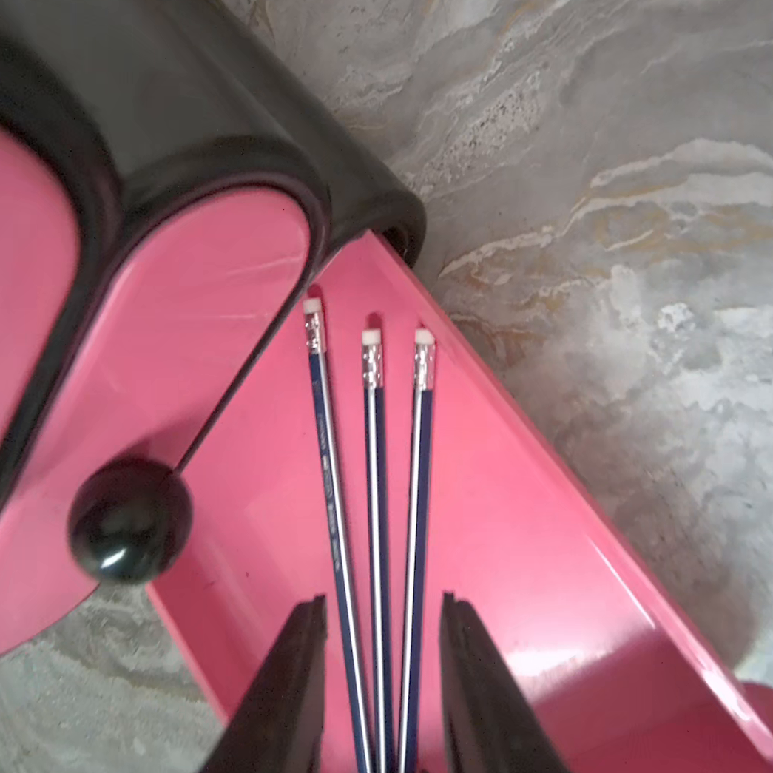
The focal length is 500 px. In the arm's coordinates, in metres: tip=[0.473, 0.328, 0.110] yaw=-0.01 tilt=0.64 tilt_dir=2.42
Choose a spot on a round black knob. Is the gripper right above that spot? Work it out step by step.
Round black knob: pixel (132, 512)
Where the gripper would land: (514, 491)
Error right in the picture ≈ -0.072 m
Error up in the picture ≈ 0.008 m (measured parallel to the ground, though from here the point appears below the landing spot)
Picture right, in the arm's axes = (cos(yaw), sin(yaw)) = (cos(-0.01), sin(-0.01)) = (1.000, -0.010)
Picture up, in the arm's axes = (-sin(yaw), cos(yaw)) = (0.010, 1.000)
Move = error right × picture right + error up × picture up = -0.072 × (1.000, -0.010) + 0.008 × (0.010, 1.000) = (-0.072, 0.009) m
Target = tip + move = (0.473, 0.328) + (-0.072, 0.009) = (0.401, 0.337) m
Length of the move = √((-0.072)² + 0.009²) = 0.073 m
Lined up (within 0.02 m)? 0.073 ≥ 0.02, so no
